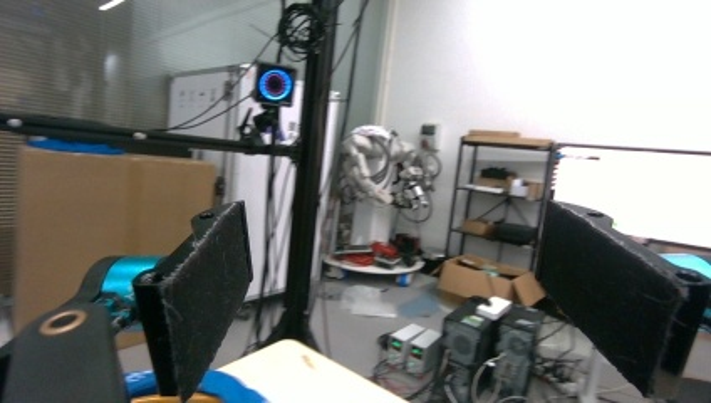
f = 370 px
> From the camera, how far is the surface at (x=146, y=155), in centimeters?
177.8 cm.
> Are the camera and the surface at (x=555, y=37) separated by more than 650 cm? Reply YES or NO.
NO.
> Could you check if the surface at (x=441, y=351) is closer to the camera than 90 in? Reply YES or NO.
YES.
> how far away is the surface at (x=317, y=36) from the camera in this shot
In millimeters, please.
1293 mm.
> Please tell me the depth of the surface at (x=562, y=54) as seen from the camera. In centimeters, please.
298.4 cm.
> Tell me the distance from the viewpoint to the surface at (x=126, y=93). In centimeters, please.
226.5 cm.
